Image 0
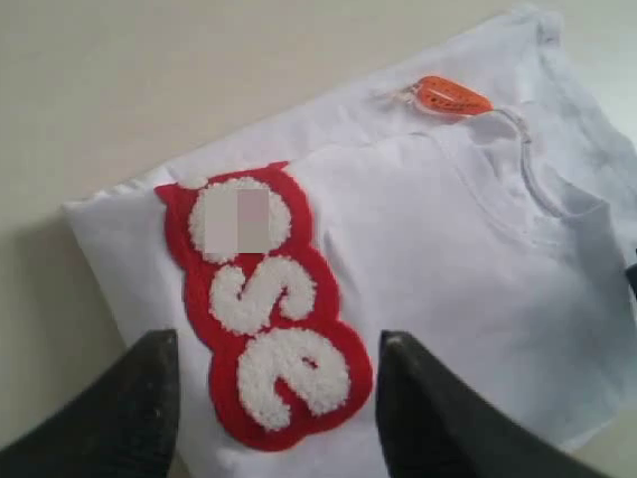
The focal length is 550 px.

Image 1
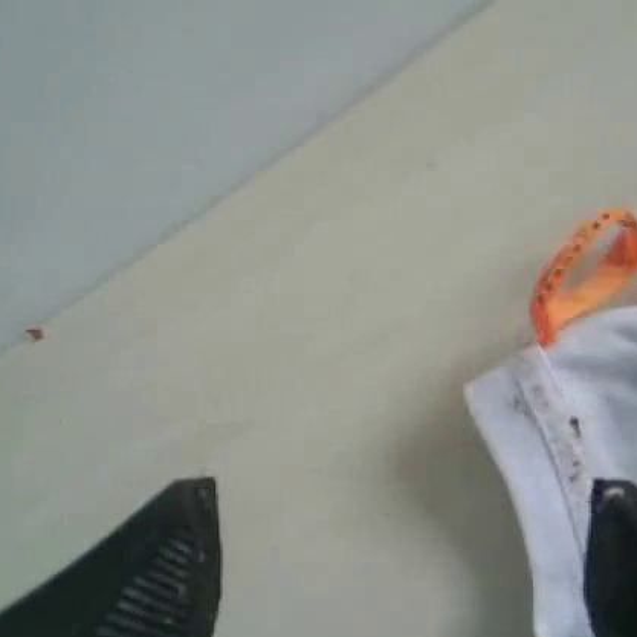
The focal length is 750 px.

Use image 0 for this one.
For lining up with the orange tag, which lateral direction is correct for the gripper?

right

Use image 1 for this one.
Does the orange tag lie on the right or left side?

right

